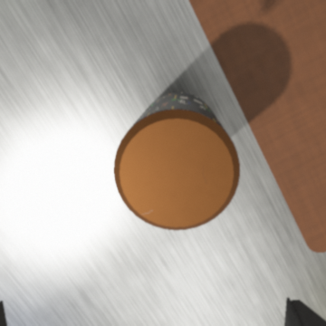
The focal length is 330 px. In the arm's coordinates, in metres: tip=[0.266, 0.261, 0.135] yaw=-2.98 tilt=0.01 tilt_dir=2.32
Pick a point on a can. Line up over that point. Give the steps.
Can: pixel (176, 164)
Spot straight below the gripper: (165, 181)
Offset right in the picture ≈ 0.006 m
Offset up in the picture ≈ 0.009 m
Picture right, in the arm's axes = (cos(yaw), sin(yaw)) = (cos(-2.98), sin(-2.98)) = (-0.987, -0.161)
Picture up, in the arm's axes = (-sin(yaw), cos(yaw)) = (0.161, -0.987)
Move = offset right × picture right + offset up × picture up = 0.006 × (-0.987, -0.161) + 0.009 × (0.161, -0.987) = (-0.004, -0.010) m
Goal = tip + move = (0.266, 0.261) + (-0.004, -0.010) = (0.262, 0.251) m
Distance to move = √((-0.004)² + (-0.010)²) = 0.011 m
Lined up to begin with (within 0.02 m)? 0.011 < 0.02, so yes
